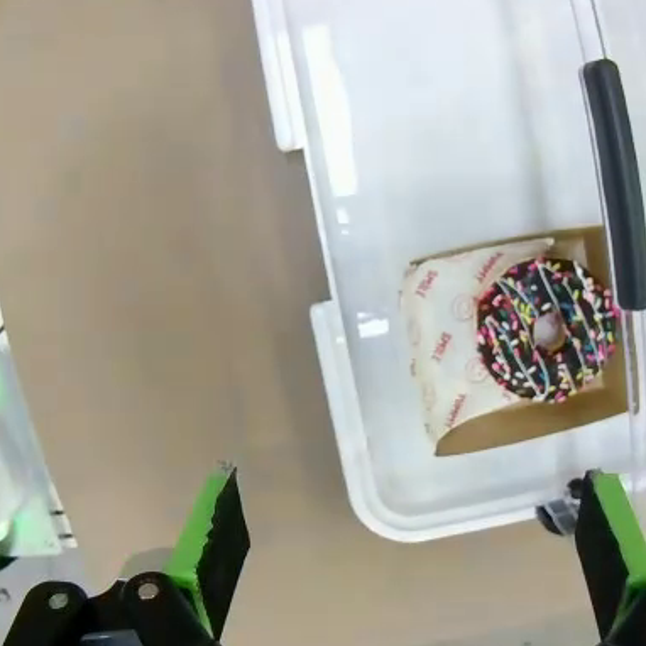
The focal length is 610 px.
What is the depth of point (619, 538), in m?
0.105
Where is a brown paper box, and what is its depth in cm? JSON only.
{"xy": [523, 421], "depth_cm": 40.2}
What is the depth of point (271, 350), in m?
0.412
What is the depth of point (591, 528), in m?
0.123
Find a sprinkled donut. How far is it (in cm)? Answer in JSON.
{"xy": [545, 291], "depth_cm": 36.8}
